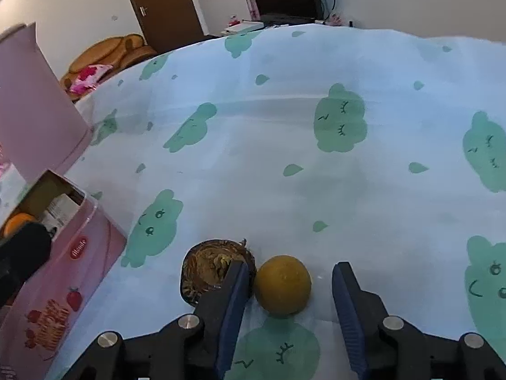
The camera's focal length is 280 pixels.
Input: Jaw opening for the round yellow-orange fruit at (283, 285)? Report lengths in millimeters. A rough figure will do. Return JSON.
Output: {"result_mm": 26}
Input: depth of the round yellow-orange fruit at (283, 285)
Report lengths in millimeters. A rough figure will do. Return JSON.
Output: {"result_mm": 115}
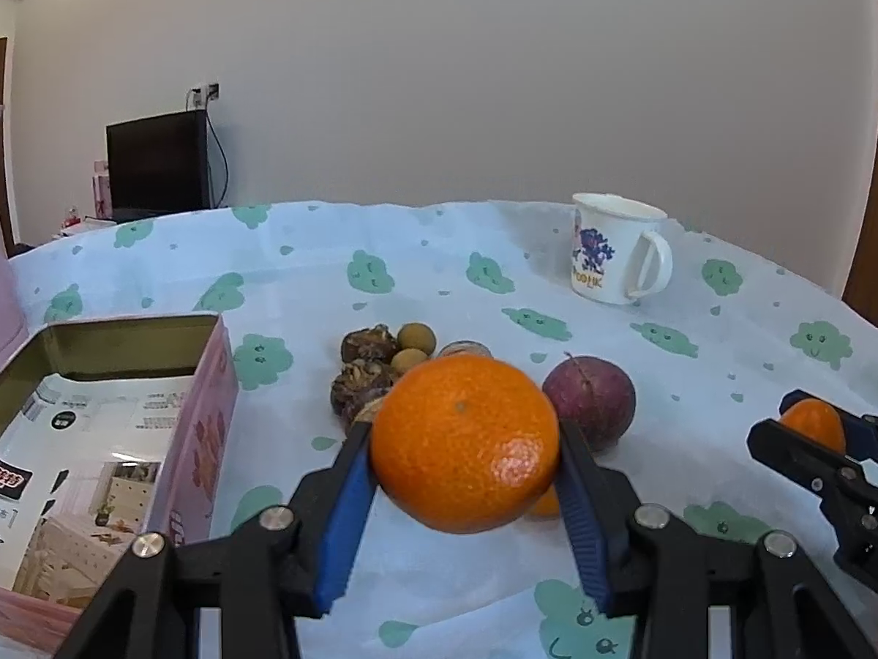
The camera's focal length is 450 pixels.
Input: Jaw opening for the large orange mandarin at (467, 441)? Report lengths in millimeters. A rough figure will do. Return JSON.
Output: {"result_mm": 46}
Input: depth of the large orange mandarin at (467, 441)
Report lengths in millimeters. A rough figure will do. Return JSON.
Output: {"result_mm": 95}
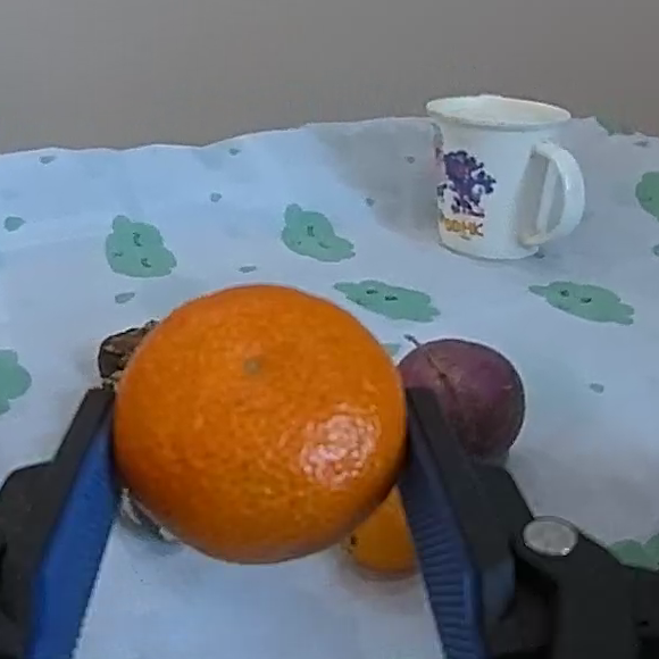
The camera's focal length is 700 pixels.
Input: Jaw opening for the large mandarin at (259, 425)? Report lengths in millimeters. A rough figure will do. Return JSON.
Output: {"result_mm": 45}
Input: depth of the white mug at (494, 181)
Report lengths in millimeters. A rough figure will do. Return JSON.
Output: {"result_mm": 421}
